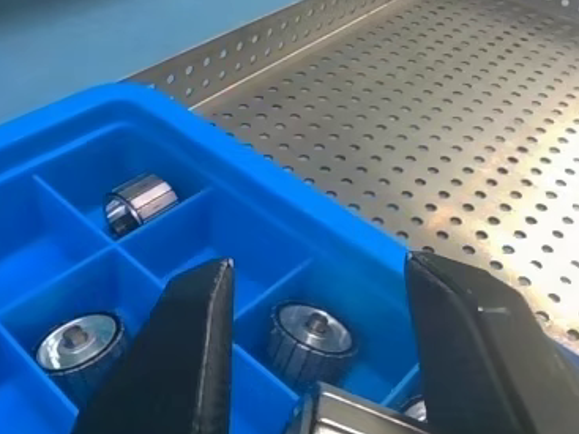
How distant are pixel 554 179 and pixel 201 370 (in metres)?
0.337

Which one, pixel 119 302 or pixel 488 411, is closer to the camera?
pixel 488 411

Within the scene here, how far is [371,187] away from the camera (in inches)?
13.24

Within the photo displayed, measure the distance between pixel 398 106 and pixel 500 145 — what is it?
67 mm

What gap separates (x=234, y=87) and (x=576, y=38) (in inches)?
11.64

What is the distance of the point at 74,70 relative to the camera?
38.1 centimetres

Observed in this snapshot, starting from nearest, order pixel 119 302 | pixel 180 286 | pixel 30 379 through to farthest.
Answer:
pixel 180 286 < pixel 30 379 < pixel 119 302

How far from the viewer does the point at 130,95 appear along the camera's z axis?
27.7cm

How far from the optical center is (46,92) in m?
0.360

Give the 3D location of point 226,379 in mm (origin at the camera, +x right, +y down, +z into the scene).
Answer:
(-8, 20, 78)

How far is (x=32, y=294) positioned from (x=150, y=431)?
170 millimetres

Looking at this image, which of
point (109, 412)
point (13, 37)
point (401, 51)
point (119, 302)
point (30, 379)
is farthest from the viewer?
point (401, 51)

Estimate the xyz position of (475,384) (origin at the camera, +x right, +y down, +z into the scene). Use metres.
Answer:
(0.022, 0.020, 0.075)

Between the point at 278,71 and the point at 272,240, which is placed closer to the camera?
the point at 272,240

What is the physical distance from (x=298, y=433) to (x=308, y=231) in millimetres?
169

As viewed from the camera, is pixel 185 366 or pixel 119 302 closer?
pixel 185 366

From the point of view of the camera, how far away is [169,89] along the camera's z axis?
35.6cm

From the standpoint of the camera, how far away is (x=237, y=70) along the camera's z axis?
15.60 inches

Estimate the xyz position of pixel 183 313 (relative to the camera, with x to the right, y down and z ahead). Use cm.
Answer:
(-1.4, 1.3, 8.1)

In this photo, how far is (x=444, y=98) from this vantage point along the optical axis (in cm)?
41.5

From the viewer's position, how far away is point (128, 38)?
16.45 inches

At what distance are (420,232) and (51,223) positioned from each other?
176 millimetres

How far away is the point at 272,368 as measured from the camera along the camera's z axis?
226 millimetres
